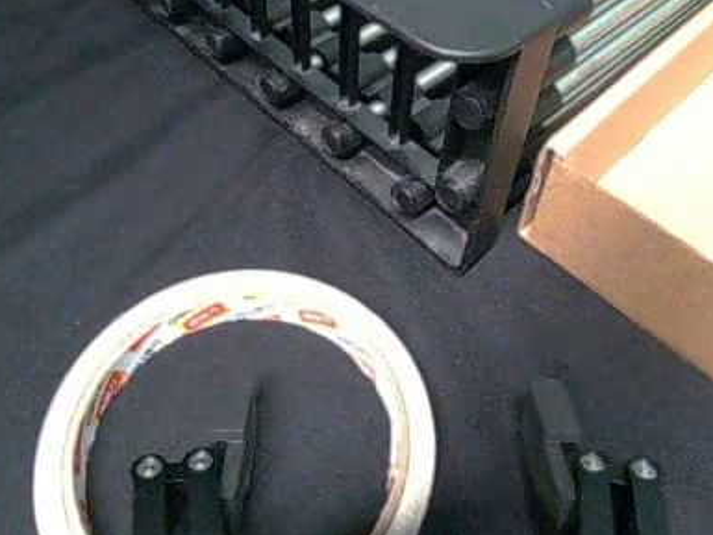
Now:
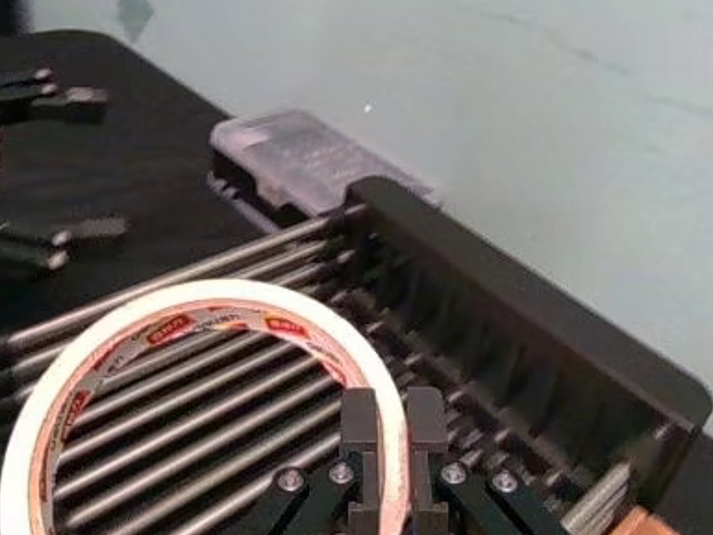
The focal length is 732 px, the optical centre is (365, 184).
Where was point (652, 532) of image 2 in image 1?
out of view
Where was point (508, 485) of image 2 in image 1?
on the gripper
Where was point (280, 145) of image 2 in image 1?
out of view
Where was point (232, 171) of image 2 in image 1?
out of view
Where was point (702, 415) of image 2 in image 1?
out of view
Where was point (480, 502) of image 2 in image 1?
on the gripper
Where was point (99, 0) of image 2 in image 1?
out of view
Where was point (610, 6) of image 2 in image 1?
out of view
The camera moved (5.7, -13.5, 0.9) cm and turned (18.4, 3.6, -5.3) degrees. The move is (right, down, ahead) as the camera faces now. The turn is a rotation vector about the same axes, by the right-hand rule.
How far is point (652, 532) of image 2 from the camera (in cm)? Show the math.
Match in image 1: out of view, so can't triangulate
Estimated depth ≈ 30.4 cm
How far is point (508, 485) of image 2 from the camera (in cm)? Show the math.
Match in image 1: it moves with the camera, so can't triangulate
Estimated depth ≈ 15.1 cm
